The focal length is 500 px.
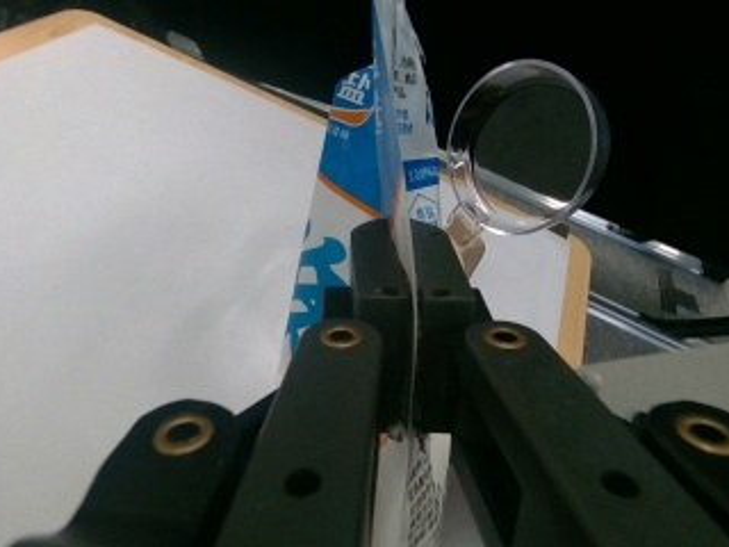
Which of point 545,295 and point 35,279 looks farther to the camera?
point 545,295

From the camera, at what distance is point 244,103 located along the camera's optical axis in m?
0.46

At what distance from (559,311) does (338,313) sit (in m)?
0.34

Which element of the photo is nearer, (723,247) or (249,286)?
(249,286)

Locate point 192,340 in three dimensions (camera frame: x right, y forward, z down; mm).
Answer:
(-101, 289, 39)

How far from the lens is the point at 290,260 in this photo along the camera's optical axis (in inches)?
13.73

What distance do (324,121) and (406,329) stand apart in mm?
419

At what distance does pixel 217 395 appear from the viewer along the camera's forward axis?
272 mm

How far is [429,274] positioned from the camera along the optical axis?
0.10 m

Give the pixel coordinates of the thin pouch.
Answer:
[404, 112]

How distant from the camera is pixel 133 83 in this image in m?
0.44

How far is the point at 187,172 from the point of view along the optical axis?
1.247ft

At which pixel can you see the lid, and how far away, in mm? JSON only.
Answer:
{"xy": [527, 147], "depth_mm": 234}

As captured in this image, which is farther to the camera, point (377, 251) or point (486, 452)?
point (377, 251)

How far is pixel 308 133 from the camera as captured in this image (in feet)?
1.49

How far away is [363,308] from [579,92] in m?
0.17

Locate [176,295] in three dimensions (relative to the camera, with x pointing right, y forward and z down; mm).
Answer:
(-117, 306, 13)

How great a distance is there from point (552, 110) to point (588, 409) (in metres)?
0.19

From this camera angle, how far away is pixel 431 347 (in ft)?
0.29
